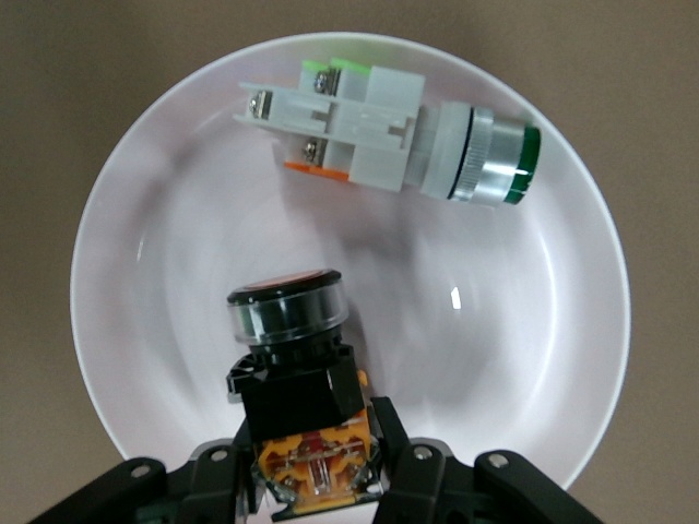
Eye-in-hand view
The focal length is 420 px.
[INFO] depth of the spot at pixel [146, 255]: 15.7 cm
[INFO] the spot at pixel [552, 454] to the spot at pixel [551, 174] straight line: 9.3 cm
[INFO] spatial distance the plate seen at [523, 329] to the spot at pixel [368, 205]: 6.9 cm
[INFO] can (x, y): not in the image
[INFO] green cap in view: yep
